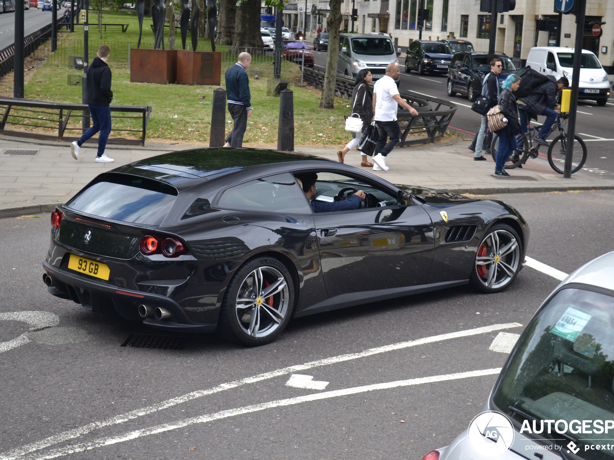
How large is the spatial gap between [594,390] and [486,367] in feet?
9.67

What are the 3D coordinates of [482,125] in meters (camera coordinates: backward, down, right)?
(-15.33, -2.14, 3.59)

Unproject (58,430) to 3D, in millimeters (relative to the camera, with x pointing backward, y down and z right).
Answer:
(-4020, 1087, -1344)

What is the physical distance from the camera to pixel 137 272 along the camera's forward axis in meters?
4.96

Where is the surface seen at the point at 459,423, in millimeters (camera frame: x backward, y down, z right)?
(-4283, 1110, 870)

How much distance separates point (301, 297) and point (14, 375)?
6.71 ft

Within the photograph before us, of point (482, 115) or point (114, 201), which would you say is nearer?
point (114, 201)

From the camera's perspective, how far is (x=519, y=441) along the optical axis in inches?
88.3

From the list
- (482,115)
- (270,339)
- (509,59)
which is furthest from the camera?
(509,59)

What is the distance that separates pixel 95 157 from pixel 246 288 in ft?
29.2

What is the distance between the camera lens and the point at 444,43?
4312 centimetres

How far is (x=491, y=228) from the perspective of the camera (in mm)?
6764

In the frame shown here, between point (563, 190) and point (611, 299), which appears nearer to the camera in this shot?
point (611, 299)

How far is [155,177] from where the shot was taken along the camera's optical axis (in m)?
5.44

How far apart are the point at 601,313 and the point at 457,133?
18.2 metres

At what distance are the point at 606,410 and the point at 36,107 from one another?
51.2 feet

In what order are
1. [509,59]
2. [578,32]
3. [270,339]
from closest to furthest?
[270,339] < [578,32] < [509,59]

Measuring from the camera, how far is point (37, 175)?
11.7 m

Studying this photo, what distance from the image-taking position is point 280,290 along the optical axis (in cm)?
544

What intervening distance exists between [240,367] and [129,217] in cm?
129

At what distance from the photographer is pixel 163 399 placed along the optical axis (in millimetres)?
4453

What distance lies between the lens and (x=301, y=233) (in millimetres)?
5512

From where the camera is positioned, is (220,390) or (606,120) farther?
(606,120)
